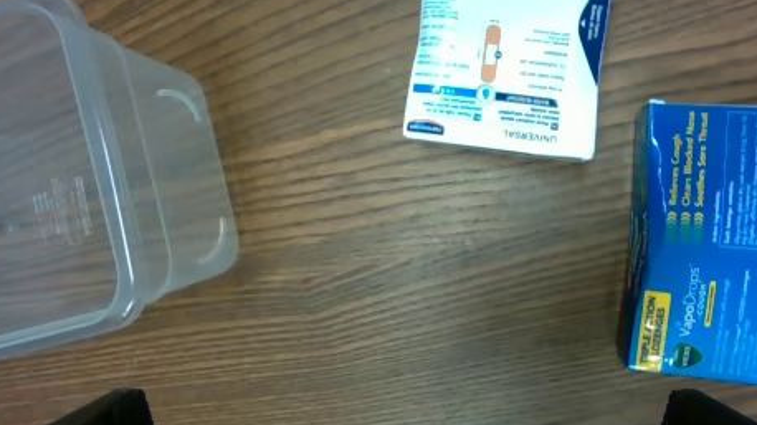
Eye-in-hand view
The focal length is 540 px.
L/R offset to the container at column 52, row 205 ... left 21.1cm
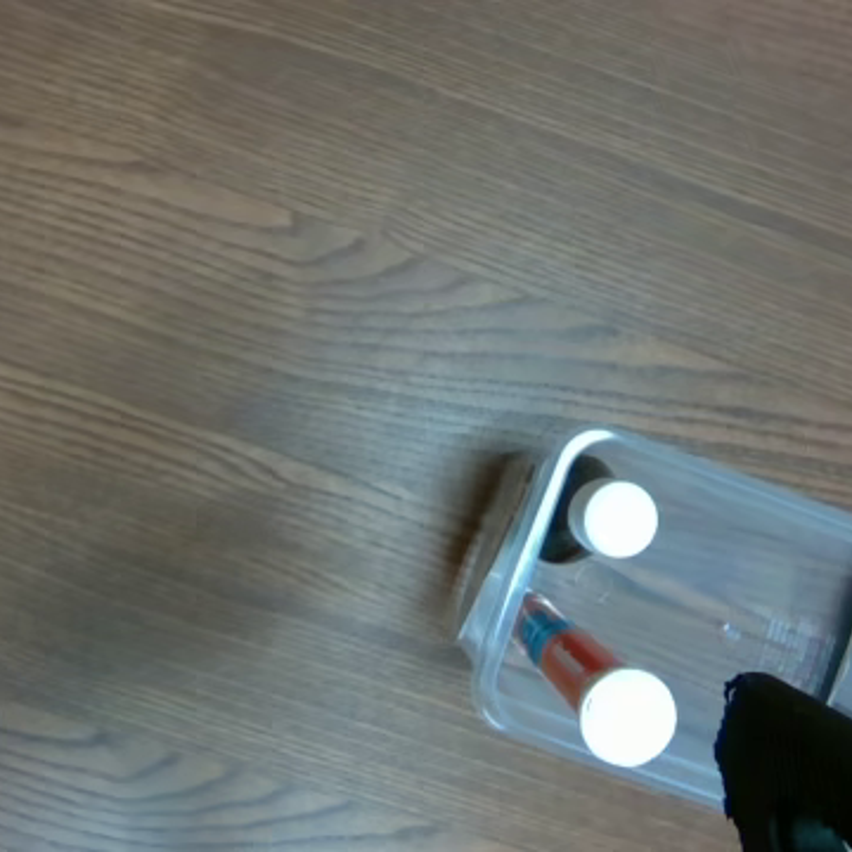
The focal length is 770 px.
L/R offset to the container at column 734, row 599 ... right 21.1cm
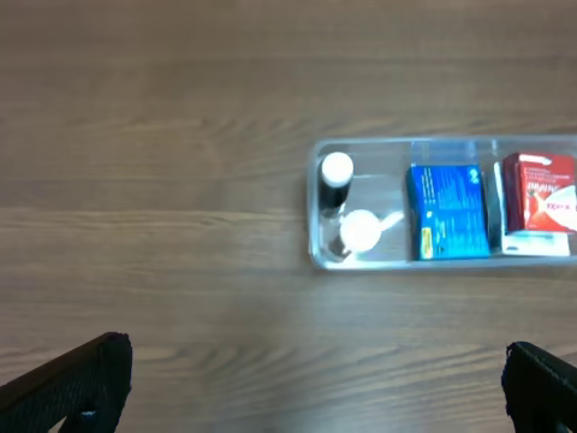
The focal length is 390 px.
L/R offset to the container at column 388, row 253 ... right 8.7cm
